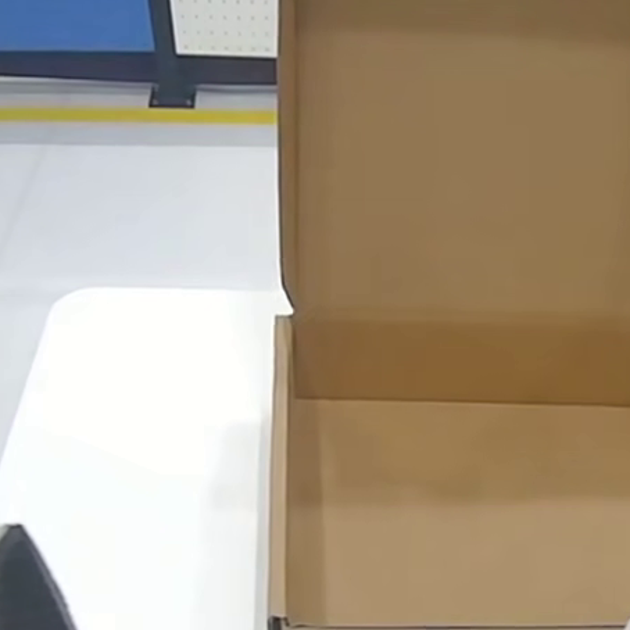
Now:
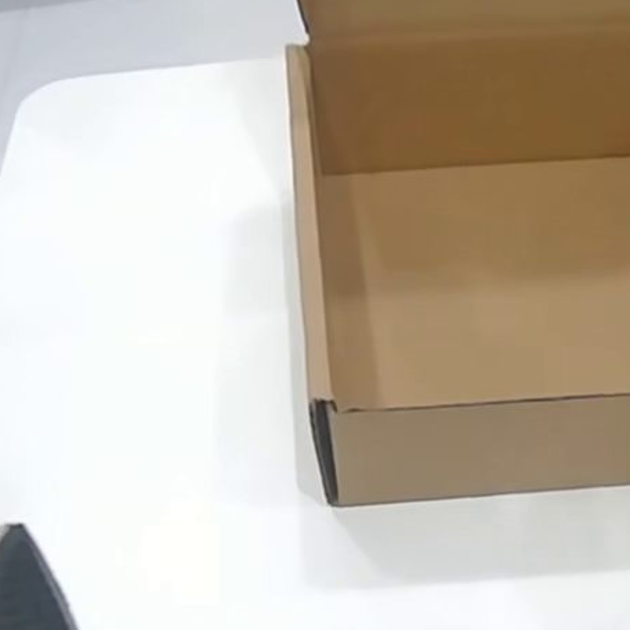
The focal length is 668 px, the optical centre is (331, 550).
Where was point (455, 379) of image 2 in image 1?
[386, 581]
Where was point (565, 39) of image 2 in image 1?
[486, 327]
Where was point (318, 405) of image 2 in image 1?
[273, 616]
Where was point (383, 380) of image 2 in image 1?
[329, 578]
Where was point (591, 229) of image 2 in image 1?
[501, 464]
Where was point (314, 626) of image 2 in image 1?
out of view
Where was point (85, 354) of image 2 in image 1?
[92, 531]
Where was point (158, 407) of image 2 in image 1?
[148, 583]
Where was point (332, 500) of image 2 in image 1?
out of view
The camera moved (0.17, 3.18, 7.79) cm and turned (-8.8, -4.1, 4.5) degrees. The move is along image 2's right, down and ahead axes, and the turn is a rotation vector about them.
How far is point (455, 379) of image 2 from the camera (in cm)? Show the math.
In image 1: (386, 581)
Lens distortion: small
With the camera's turn undone = (386, 581) rotated by (8.8, 4.1, -4.5) degrees = (433, 472)
Shift in y = 472 - 379 = 93 px
Pixels from centre = 472 - 550 = -78 px
Depth = (focal length * move down - pixels from centre * move ahead) / shift = (668 * 3.18 - (-78) * 7.79) / 93 = (2124.24 - (-607.62)) / 93 = 2731.86 / 93 = 29.4 cm
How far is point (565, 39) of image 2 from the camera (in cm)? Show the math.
In image 1: (486, 327)
Lens distortion: too large to triangulate
Depth ~ 30.2 cm
